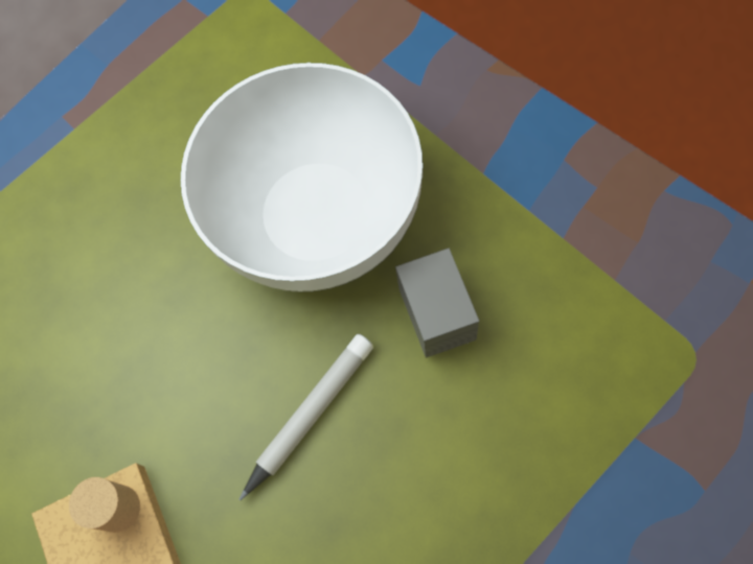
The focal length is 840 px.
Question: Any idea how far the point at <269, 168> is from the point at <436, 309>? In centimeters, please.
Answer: 17.1 centimeters

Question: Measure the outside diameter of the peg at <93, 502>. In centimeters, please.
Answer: 2.9 centimeters

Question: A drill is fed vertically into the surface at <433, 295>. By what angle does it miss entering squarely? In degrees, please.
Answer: 0 deg

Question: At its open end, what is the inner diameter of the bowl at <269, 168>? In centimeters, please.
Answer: 14.9 centimeters

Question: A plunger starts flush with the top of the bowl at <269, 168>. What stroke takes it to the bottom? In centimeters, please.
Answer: 6.7 centimeters

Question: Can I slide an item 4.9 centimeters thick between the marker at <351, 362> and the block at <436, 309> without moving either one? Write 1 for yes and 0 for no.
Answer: 0

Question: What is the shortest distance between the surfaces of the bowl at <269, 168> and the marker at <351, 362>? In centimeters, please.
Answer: 3.6 centimeters

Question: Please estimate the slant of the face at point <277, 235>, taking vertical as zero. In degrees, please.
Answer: 90 deg

